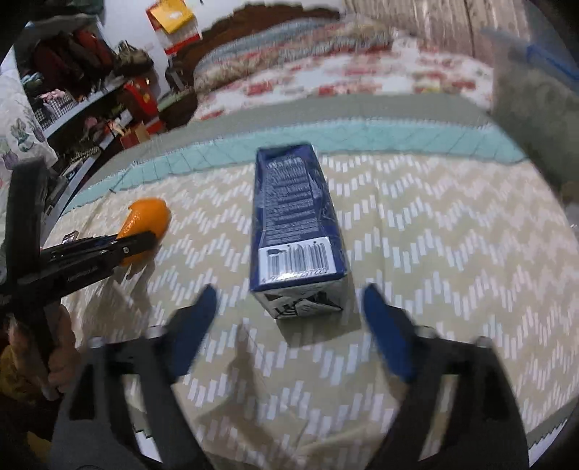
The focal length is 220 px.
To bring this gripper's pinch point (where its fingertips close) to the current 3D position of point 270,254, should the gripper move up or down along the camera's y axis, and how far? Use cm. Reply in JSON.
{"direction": "up", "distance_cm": 2.6}

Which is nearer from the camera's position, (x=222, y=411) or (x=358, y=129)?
(x=222, y=411)

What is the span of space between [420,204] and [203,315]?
0.575 feet

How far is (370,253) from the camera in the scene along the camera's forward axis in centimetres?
14.5

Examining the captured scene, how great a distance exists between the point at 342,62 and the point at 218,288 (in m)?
1.19

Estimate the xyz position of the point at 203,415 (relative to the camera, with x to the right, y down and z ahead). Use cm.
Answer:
(-5.5, 11.7, 9.9)

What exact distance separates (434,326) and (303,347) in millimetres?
81

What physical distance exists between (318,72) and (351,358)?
1.02m

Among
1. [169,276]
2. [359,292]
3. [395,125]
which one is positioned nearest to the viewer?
[359,292]

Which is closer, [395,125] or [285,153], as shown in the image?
[285,153]

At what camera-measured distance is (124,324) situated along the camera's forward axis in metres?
0.15

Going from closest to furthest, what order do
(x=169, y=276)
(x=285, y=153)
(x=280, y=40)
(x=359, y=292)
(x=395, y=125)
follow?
1. (x=359, y=292)
2. (x=285, y=153)
3. (x=169, y=276)
4. (x=395, y=125)
5. (x=280, y=40)

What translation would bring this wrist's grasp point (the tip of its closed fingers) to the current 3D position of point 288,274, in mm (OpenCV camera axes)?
(-1, -18, -34)

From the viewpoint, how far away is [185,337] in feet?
0.24

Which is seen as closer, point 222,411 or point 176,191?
point 222,411

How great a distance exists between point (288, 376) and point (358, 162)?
7.76 inches

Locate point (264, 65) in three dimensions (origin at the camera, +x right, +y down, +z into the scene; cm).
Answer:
(-14.6, -98.7, 104.9)

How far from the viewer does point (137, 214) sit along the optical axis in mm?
195

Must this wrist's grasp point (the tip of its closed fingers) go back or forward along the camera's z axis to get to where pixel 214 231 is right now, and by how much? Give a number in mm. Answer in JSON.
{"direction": "forward", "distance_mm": 66}

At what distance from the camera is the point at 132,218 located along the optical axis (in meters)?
0.19

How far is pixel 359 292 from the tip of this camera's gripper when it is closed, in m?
0.04

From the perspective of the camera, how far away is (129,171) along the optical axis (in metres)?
0.37

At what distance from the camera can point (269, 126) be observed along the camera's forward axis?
1.041 ft

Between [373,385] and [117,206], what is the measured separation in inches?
15.91

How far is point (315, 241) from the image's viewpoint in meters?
0.10

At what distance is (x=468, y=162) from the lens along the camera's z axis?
180 millimetres

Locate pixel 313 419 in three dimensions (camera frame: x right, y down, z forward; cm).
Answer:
(1.3, 10.2, 8.9)
